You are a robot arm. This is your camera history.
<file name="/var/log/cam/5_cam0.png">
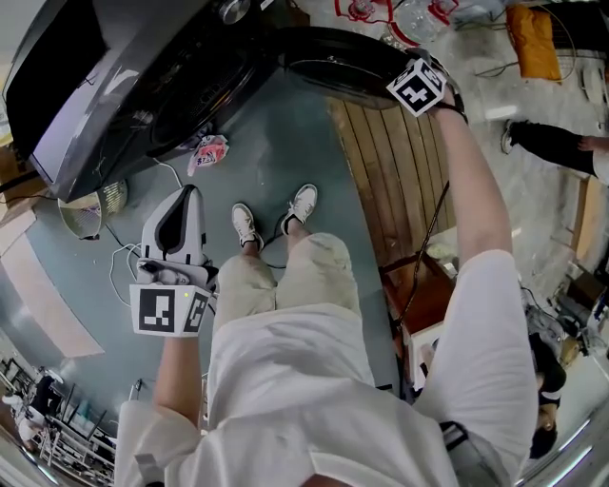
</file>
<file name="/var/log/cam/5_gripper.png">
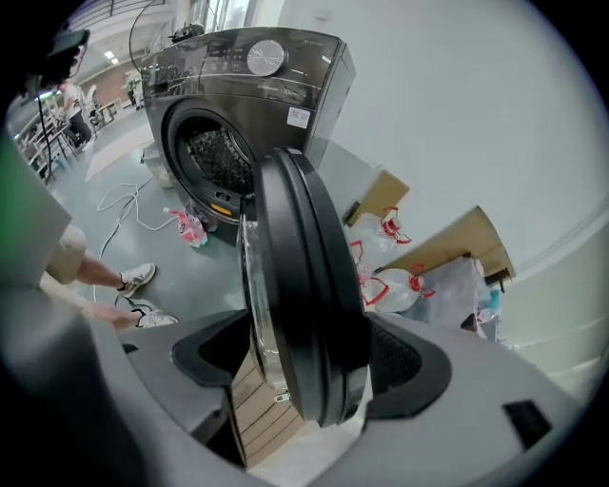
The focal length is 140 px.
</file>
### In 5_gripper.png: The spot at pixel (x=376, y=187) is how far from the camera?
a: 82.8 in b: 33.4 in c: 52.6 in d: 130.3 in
b

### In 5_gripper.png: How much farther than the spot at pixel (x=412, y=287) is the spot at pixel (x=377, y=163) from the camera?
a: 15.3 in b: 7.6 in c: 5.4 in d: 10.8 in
c

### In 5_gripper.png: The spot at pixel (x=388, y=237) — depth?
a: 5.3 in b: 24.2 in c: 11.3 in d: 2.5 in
b

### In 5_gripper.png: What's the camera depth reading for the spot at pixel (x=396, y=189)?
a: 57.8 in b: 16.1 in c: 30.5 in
c

